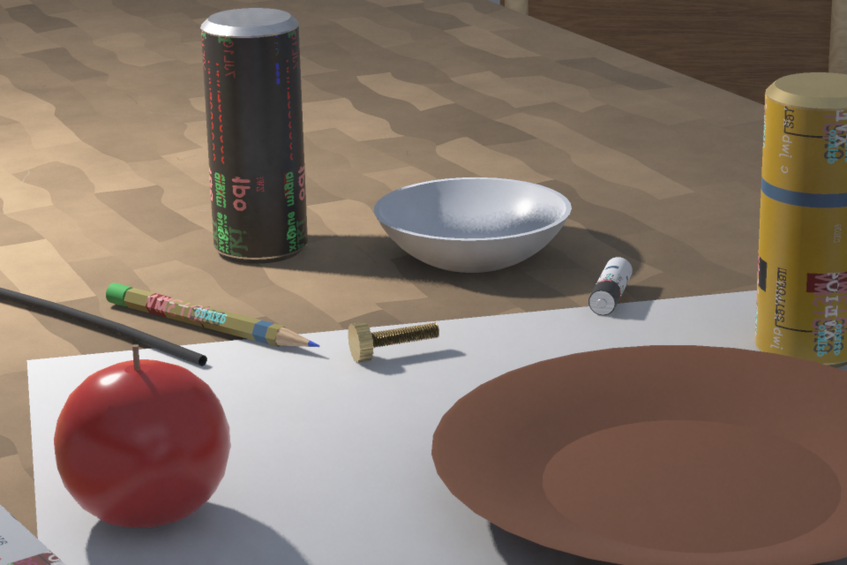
Input: Determine whether the battery at (610,286) is located at a distance greater than 2 m from the camera.
A. Yes B. No
Output: B
Input: What's the depth to the can at (255,134)?
A. 0.717 m B. 1.615 m C. 1.076 m
Output: C
Input: camera to point (91,199) distance pls
A. 2.669 m B. 1.219 m C. 0.556 m
Output: B
Input: Looking at this photo, is the bolt at (370,340) or point (303,540) farther from where the picture was taken?
A. point (303,540) B. the bolt at (370,340)
Output: B
Input: From the camera, how far is the plate at (658,455)?
A. 0.856 m B. 1.844 m
Output: A
Input: Checking: how far is point (751,268) from my camera right now?
A. 5.146 m B. 1.084 m C. 2.362 m D. 11.211 m
Output: B
Input: What's the z-distance of point (650,420) from the camera?
A. 0.890 m B. 0.419 m C. 1.891 m
Output: A
Input: Checking: how far is point (145,19) from my camera right now?
A. 1.003 m B. 1.669 m C. 0.603 m D. 2.778 m
Output: B
